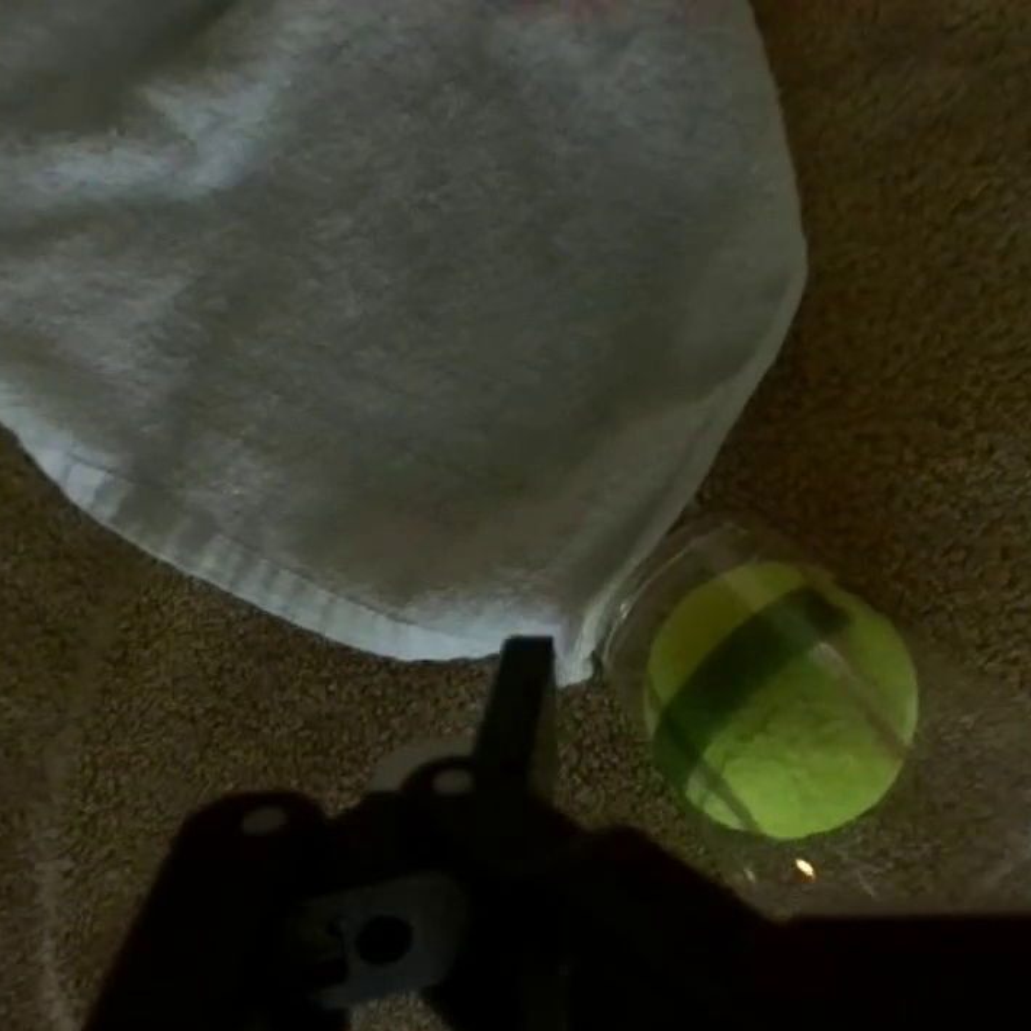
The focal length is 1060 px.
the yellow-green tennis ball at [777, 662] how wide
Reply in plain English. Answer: The width across the yellow-green tennis ball at [777, 662] works out to 6 centimetres.
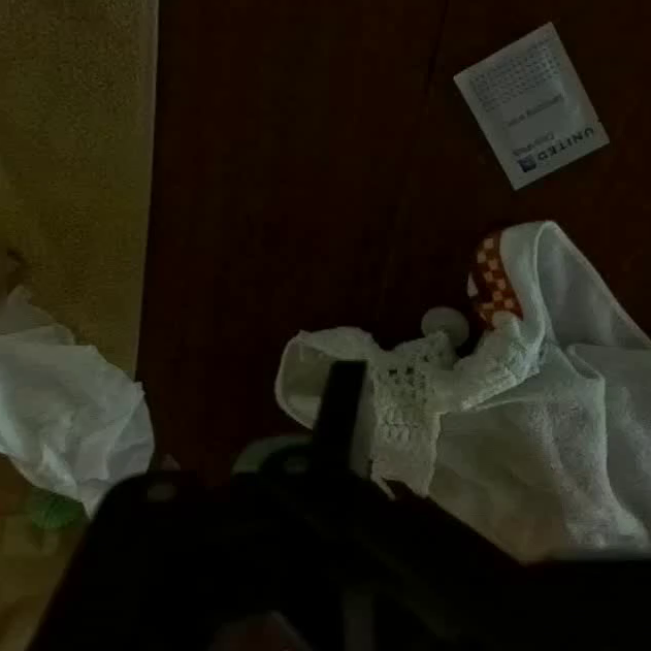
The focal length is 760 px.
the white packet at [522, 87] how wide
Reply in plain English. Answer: The width across the white packet at [522, 87] works out to 6 centimetres.
